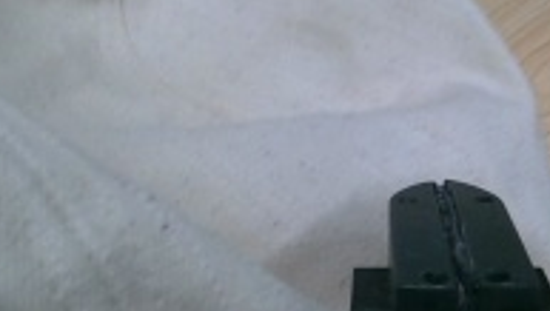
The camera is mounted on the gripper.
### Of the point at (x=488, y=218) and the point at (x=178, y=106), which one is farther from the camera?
the point at (x=178, y=106)

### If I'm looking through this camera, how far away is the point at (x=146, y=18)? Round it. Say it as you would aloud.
twenty centimetres

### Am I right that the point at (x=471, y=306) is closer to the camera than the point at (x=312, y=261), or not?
yes

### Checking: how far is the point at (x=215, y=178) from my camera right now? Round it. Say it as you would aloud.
seventeen centimetres

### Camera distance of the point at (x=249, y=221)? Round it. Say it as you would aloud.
sixteen centimetres

